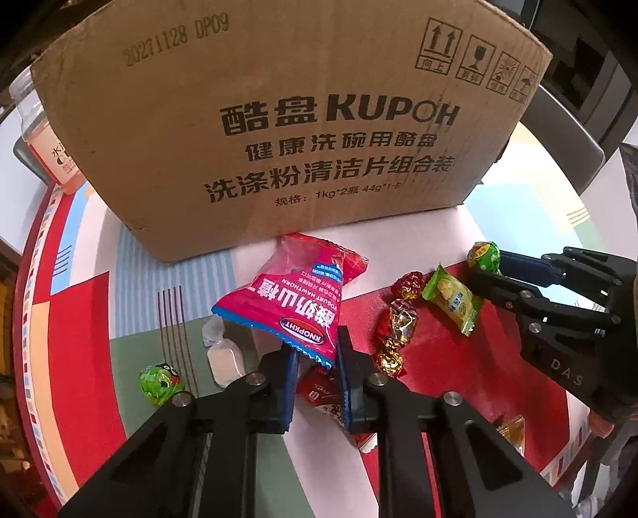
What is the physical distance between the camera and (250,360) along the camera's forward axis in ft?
0.41

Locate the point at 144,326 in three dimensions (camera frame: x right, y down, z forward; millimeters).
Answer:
(-112, 36, 128)

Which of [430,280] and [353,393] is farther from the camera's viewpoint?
[430,280]

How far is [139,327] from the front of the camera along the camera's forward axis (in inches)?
5.03

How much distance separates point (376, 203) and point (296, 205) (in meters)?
0.05

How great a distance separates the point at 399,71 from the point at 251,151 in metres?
0.07

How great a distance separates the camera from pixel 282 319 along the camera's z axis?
0.309 feet

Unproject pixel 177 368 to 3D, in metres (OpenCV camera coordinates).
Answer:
(-0.082, 0.058, 0.121)

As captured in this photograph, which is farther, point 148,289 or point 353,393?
point 148,289

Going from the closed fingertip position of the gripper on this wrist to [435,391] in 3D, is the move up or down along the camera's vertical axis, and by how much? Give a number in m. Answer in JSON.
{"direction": "down", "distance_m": 0.037}

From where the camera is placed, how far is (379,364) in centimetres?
11.8

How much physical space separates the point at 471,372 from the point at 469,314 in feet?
0.13

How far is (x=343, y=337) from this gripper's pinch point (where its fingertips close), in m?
0.03

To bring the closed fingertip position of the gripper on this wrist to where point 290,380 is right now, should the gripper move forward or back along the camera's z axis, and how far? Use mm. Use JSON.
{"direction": "back", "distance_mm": 49}

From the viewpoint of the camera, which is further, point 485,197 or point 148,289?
point 485,197

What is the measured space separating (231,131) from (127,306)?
0.455 feet

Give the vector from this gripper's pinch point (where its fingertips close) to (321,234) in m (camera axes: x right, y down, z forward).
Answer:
(0.003, -0.059, 0.027)

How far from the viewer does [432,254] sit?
0.516 ft

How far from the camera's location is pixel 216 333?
0.12m

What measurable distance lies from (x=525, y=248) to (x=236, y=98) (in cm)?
24.7

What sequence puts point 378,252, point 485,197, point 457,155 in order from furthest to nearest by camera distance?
point 485,197 → point 378,252 → point 457,155

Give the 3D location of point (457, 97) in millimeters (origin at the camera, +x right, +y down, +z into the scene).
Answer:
(62, -76, 73)

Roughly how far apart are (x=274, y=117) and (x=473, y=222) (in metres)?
0.18

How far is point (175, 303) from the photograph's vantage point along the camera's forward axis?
136mm

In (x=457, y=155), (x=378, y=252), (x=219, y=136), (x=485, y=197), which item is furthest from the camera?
(x=485, y=197)

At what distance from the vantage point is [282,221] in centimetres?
13.5

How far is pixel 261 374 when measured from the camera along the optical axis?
0.268ft
